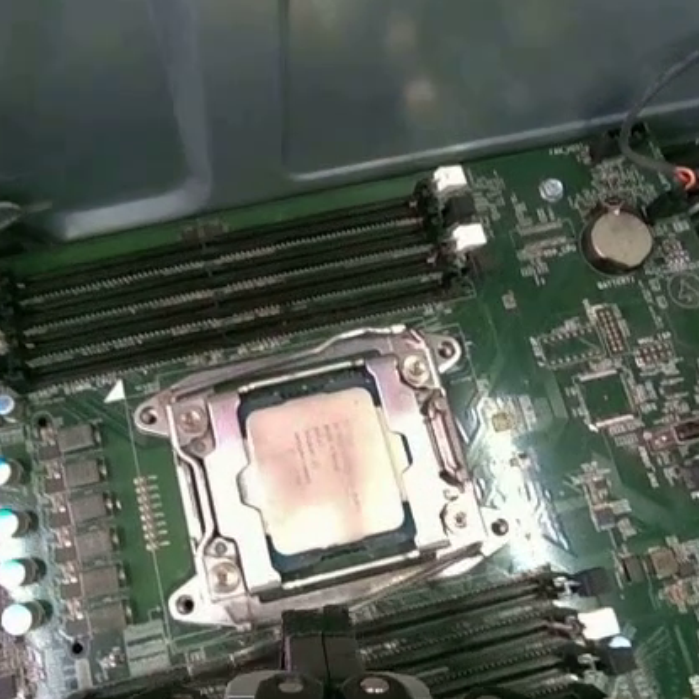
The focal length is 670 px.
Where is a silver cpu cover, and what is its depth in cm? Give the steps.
Location: (324, 475)
Opposite edges: (184, 503), (461, 444)
Apparent span = sqrt((461 - 184)^2 + (503 - 444)^2) = 283 px
True span ≈ 8.3 cm
Depth = focal length * true span / apparent span = 670 * 8.3 / 283 = 19.7 cm
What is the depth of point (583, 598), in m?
0.18
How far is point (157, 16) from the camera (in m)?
0.14
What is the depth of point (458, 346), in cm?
21.1
